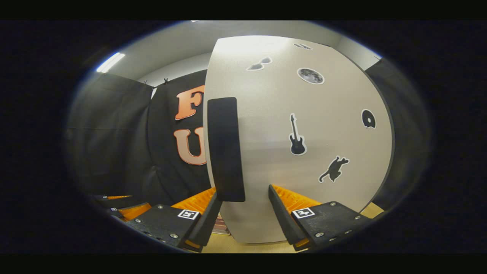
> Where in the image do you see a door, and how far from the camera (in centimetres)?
(304, 183), 14.1 cm
